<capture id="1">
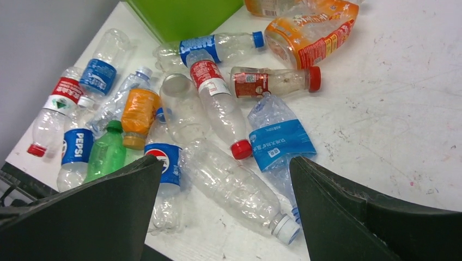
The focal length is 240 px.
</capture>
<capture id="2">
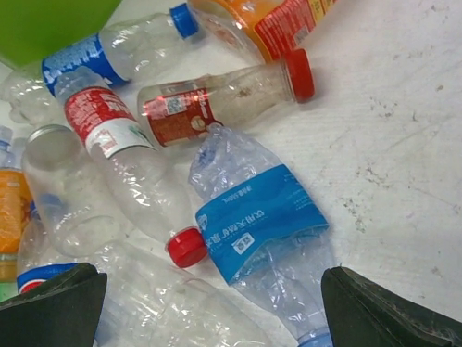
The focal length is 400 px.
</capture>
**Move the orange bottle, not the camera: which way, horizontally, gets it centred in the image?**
right

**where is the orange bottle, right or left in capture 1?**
left

